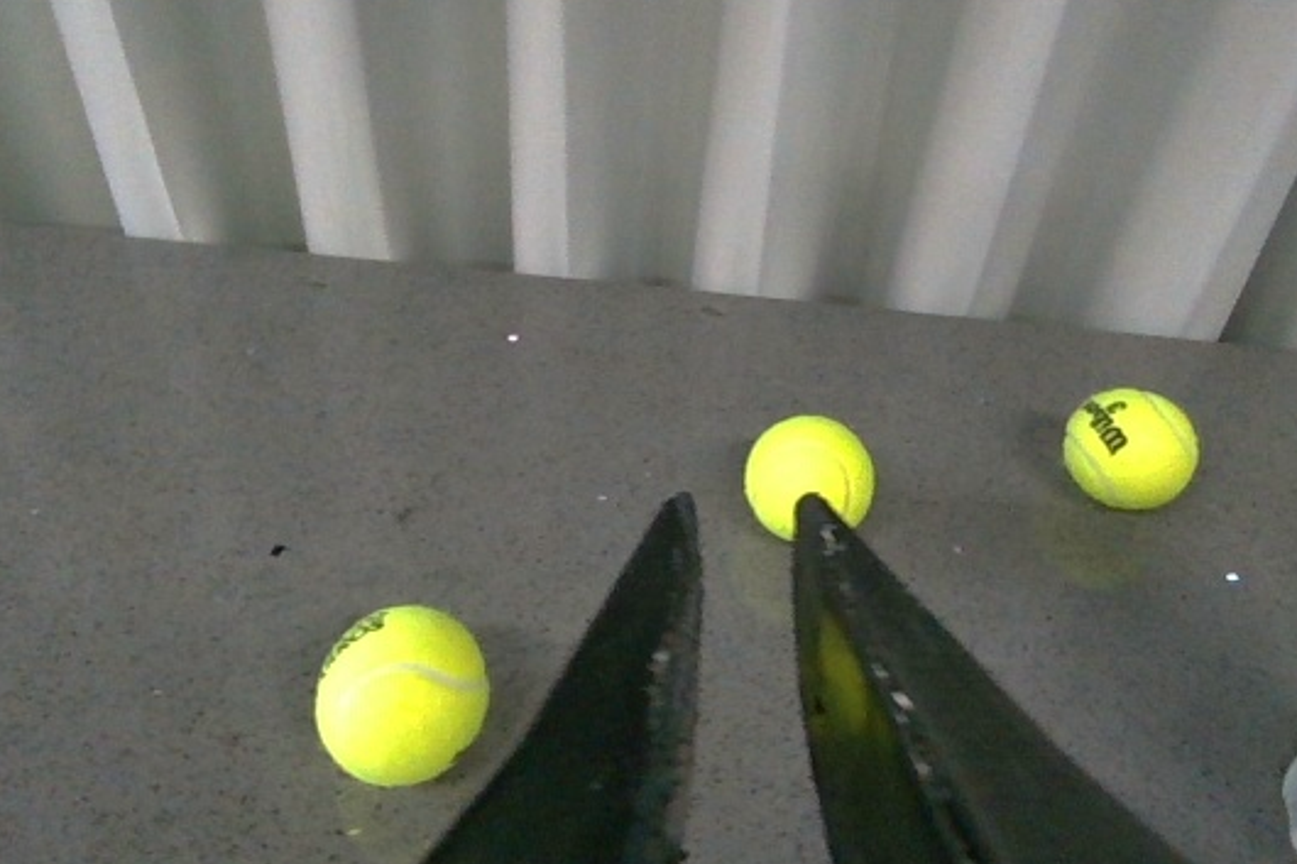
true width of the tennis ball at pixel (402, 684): 6.6 centimetres
